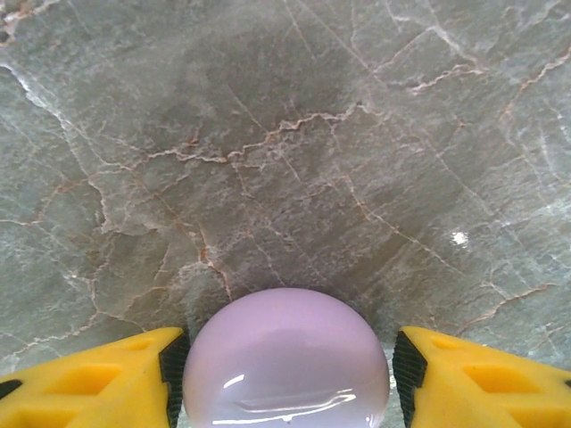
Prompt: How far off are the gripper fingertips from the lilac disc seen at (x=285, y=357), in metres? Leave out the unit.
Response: 0.019

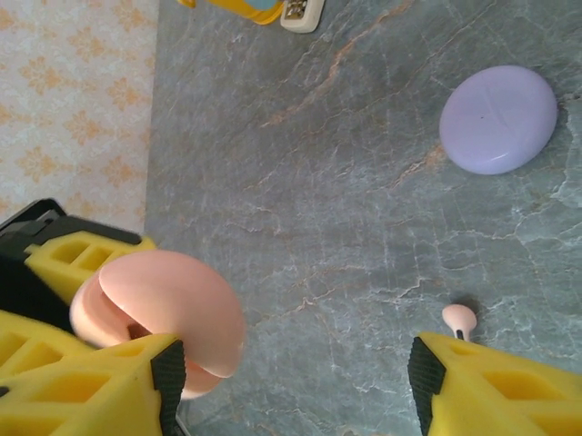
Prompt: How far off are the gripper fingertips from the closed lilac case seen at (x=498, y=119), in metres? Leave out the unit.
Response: 0.134

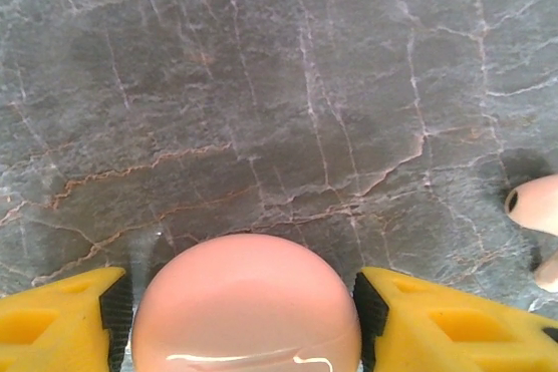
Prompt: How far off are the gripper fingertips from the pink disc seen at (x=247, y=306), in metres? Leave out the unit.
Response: 0.020

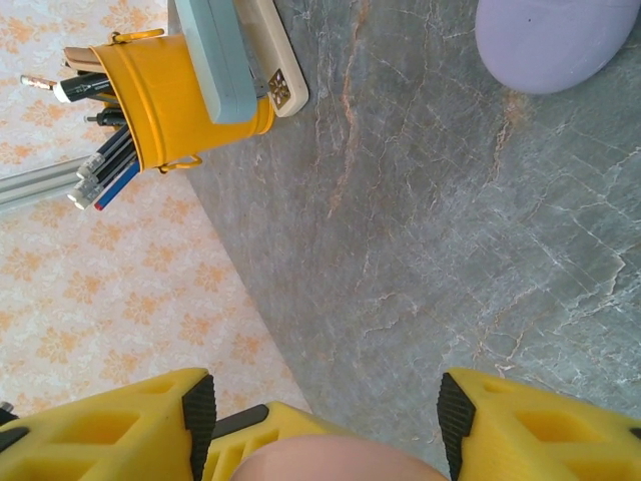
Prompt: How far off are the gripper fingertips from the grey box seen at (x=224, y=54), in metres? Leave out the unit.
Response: 0.231

